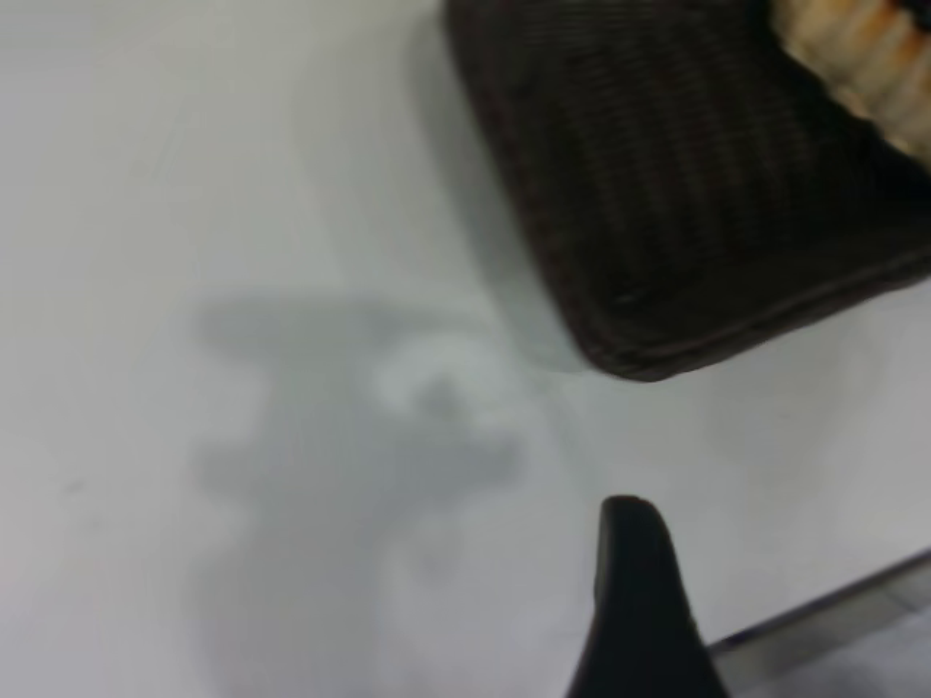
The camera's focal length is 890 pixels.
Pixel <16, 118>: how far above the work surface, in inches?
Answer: 0.0
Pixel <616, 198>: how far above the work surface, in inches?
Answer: 0.8
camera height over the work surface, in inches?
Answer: 18.7
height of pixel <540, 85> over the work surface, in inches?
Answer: 0.8
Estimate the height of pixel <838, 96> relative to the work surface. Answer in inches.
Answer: 1.1
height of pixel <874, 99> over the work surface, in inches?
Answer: 1.8
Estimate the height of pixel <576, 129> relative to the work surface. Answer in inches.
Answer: 0.8
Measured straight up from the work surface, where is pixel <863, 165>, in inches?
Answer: 0.9
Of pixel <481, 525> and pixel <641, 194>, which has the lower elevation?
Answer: pixel <481, 525>
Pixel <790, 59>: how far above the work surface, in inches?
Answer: 0.9
